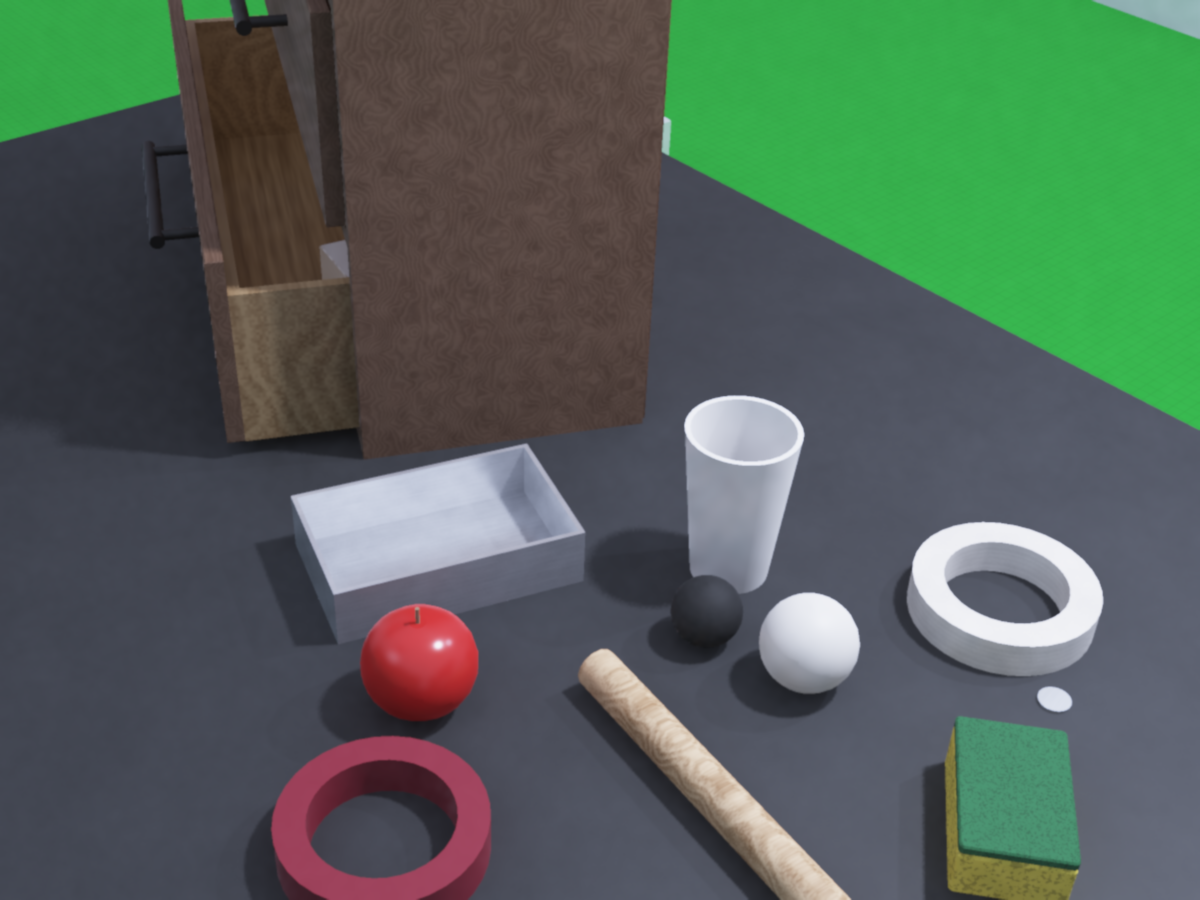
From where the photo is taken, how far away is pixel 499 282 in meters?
1.00

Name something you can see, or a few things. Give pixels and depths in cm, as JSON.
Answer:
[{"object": "coin", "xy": [1054, 700], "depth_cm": 88.9}]

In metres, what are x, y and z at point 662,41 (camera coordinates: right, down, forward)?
(0.038, -0.247, 0.932)

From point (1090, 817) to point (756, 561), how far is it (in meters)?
0.24

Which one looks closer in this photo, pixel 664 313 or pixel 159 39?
pixel 664 313

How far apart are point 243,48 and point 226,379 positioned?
47.9 cm

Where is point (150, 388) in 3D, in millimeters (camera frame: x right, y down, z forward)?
(-324, -44, 1113)

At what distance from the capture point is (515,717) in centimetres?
86.6

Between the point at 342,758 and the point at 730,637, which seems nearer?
the point at 342,758

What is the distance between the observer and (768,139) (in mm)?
3623

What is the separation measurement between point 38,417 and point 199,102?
0.29m

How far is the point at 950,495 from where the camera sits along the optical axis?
104.6 cm

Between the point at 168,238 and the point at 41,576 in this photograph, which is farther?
the point at 168,238

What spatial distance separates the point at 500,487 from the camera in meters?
1.02

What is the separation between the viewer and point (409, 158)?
0.93 m

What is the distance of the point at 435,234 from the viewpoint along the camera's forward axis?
0.97 m

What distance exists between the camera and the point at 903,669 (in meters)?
0.91

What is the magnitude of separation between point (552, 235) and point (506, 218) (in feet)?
0.11
